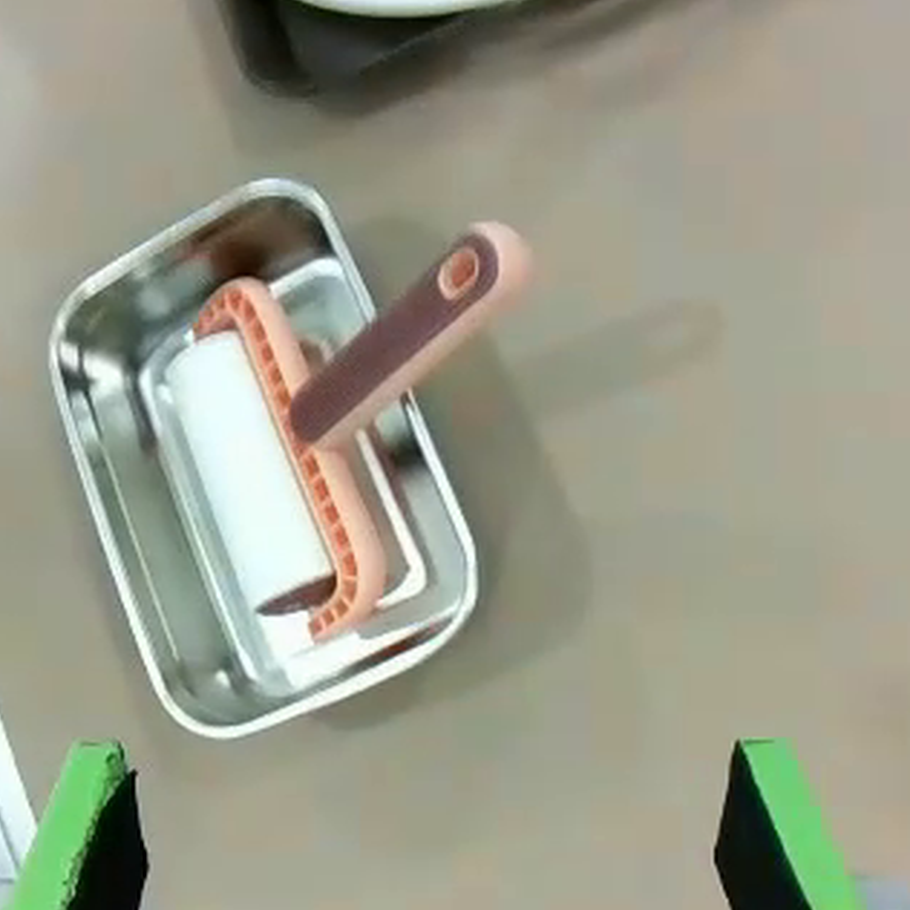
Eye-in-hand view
Q1. From this photo, how wide is the handle @ 456,298? I need it in mm.
A1. It measures about 22 mm.

